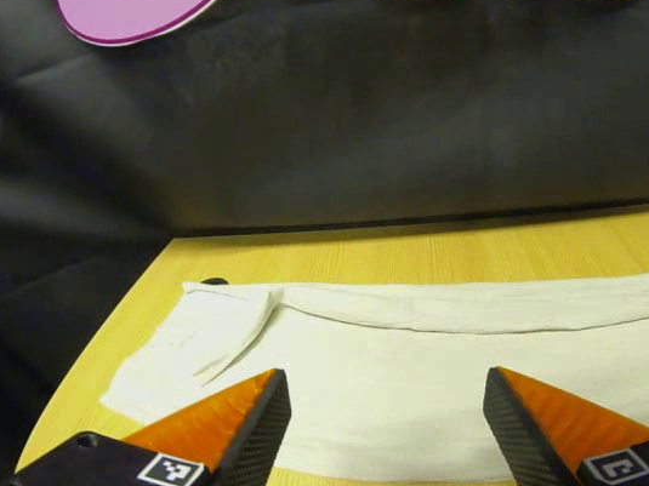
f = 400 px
Question: Find the depth of the point at (243, 139). Tell me briefly.
Answer: Roughly 35.2 centimetres.

Question: Now find how far the point at (257, 163) is from the point at (204, 120). Tell me briefly.
Answer: About 7.1 centimetres apart.

Question: What depth does the camera see the point at (274, 172) at? Answer in a sentence.
Answer: I'd say 37.1 centimetres.

Question: Which would the camera see as farther away: the point at (164, 148) or the point at (166, 78)? Tell me briefly.
Answer: the point at (164, 148)

Question: depth of the point at (191, 87)
Tell me briefly.
Answer: About 31.9 centimetres.

Question: Along the viewing direction, how far away is the point at (204, 120)? Tell me briefly.
Answer: 34.1 centimetres from the camera.

Question: Could you work out the distance between the point at (166, 78) and the point at (164, 148)? Tell me briefly.
Answer: Roughly 8.3 centimetres.

Question: What is the Euclidean distance between the point at (274, 172) and the point at (191, 87)? Answer in a sentence.
Answer: I get 12.5 centimetres.

